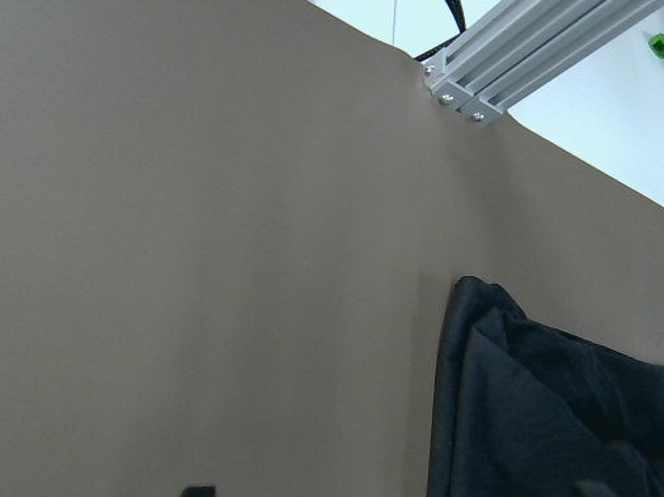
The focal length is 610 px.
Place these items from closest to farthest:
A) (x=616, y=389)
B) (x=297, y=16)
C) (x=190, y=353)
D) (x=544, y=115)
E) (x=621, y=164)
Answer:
1. (x=190, y=353)
2. (x=297, y=16)
3. (x=616, y=389)
4. (x=544, y=115)
5. (x=621, y=164)

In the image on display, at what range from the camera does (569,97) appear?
2.281ft

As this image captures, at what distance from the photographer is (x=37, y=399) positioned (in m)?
0.247

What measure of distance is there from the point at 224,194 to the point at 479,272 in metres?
0.197

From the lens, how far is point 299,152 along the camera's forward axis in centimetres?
38.6

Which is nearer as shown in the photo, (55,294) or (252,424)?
(55,294)

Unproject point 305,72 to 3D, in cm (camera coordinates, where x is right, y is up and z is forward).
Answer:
(-1.7, 11.7, 41.3)

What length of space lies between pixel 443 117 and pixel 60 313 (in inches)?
12.57

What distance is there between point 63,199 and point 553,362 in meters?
0.343

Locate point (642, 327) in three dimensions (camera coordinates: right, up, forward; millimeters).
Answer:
(276, -70, 533)

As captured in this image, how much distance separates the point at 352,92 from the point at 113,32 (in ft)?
0.524

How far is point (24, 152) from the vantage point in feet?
0.963

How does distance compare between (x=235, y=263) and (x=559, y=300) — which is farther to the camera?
(x=559, y=300)

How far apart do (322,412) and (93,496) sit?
0.389 ft

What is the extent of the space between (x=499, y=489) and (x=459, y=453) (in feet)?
0.117

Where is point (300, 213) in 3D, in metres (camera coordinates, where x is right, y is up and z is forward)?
(-0.019, 0.021, 0.368)

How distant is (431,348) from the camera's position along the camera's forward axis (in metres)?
0.381

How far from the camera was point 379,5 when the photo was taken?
1.903 ft

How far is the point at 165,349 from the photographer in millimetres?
286

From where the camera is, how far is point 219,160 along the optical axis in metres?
0.353

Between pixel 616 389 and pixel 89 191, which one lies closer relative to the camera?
pixel 89 191

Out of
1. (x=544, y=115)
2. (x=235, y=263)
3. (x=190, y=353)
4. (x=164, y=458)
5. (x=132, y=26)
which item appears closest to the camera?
(x=164, y=458)

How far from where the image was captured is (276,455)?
293 mm
